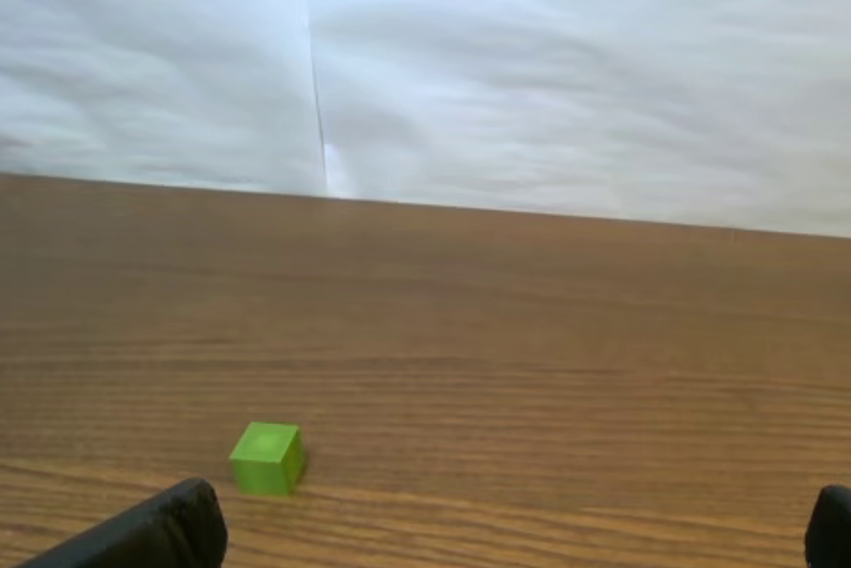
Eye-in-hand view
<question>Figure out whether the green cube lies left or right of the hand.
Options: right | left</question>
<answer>left</answer>
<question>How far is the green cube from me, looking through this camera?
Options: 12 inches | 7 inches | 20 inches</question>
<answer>12 inches</answer>
